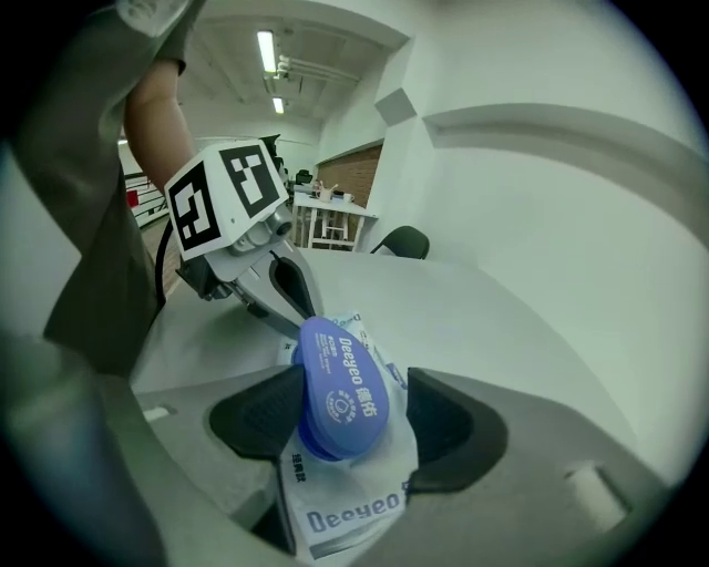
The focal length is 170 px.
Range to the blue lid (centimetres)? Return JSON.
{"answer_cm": 12.0}

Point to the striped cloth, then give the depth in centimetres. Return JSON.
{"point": null, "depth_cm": null}

